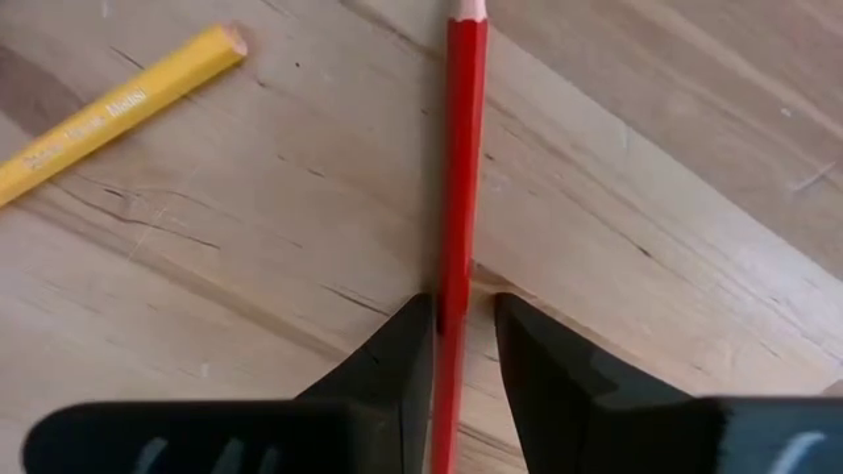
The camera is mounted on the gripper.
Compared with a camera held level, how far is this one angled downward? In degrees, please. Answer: about 64°
